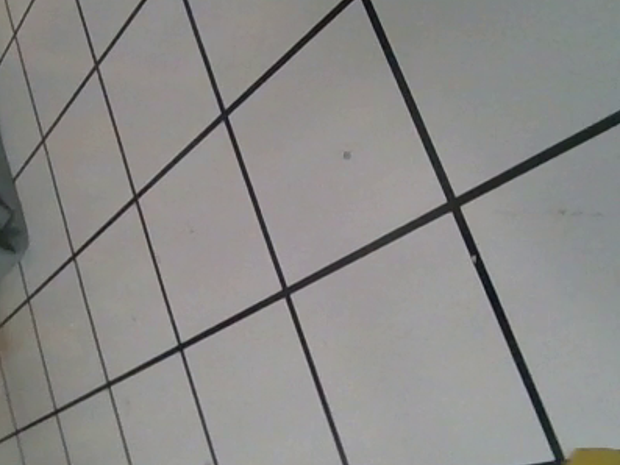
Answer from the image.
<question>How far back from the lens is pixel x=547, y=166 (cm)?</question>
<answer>21.6 centimetres</answer>
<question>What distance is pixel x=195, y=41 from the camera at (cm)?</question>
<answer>33.8 centimetres</answer>
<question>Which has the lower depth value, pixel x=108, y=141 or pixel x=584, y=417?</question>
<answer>Pixel x=584, y=417</answer>
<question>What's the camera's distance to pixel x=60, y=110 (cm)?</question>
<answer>45.2 centimetres</answer>
